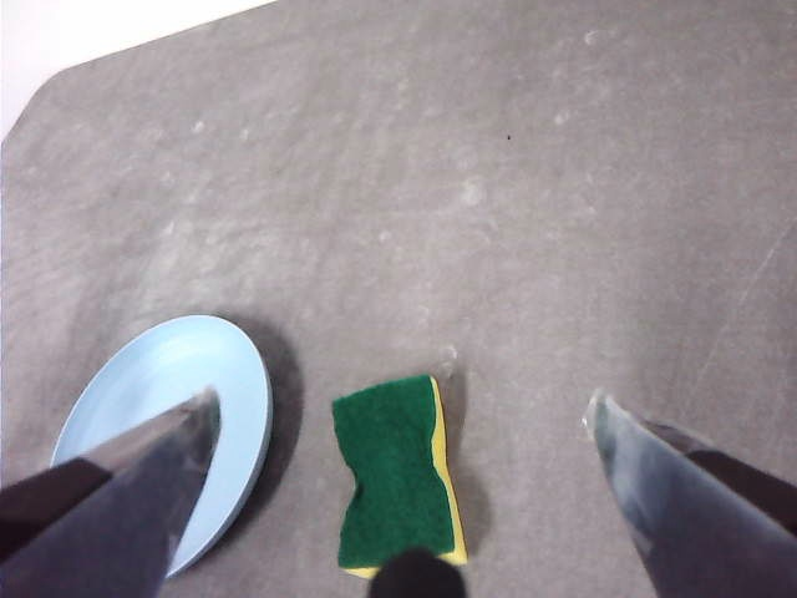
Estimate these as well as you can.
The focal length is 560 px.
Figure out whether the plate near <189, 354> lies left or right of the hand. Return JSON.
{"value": "left"}
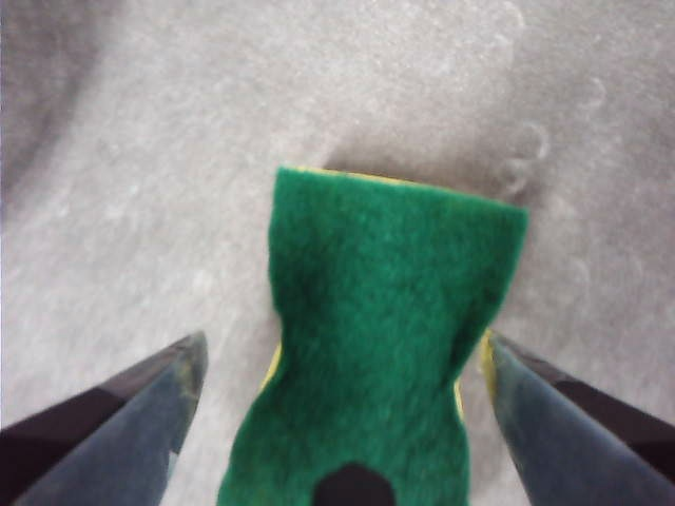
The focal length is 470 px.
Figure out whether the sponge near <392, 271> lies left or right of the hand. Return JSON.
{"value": "right"}
